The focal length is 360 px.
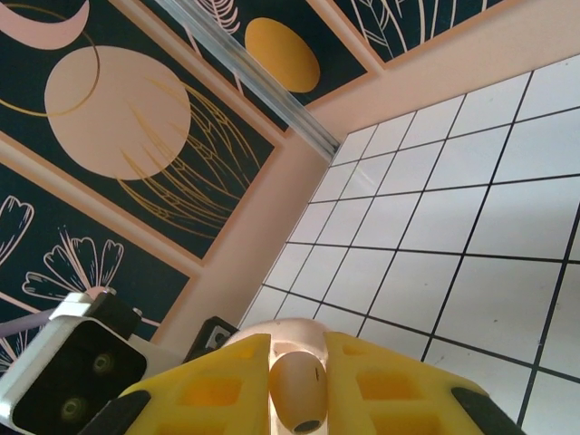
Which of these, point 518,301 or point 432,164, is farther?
point 432,164

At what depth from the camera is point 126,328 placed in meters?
0.167

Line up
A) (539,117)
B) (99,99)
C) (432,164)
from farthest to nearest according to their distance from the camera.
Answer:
1. (99,99)
2. (432,164)
3. (539,117)

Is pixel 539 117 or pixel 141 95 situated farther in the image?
pixel 141 95

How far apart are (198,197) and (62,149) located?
257 millimetres

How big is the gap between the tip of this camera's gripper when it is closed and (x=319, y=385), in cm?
1.1

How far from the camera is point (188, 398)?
0.223 feet

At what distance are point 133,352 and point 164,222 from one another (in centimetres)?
58.4

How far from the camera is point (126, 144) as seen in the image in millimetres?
681

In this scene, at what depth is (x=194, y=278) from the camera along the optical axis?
28.93 inches

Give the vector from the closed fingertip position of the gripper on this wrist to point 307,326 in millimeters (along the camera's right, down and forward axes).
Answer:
(3, -3, 15)

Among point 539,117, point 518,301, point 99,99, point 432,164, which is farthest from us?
point 99,99

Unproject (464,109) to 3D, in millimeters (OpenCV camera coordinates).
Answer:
(275, -176, 559)

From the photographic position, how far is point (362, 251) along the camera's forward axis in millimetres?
546

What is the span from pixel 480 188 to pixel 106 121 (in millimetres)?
638

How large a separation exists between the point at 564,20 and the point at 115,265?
76.8 cm

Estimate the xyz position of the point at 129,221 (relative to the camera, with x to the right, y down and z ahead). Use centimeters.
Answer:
(-30.6, 0.1, 67.8)

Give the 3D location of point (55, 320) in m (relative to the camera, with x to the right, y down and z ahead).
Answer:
(-0.097, 0.041, 0.147)

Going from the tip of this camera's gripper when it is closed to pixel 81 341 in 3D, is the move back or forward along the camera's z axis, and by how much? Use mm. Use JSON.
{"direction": "forward", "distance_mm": 47}

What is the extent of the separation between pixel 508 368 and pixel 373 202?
13.29 inches

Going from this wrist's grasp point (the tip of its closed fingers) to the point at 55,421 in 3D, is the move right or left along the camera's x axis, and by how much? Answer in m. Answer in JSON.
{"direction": "left", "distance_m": 0.087}

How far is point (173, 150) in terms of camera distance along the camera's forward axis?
28.48 inches

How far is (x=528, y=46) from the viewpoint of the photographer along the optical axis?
473 mm

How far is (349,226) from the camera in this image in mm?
614

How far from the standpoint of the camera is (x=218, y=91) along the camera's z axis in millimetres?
773

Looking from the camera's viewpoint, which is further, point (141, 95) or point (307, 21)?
point (141, 95)

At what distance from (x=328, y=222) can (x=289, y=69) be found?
340mm
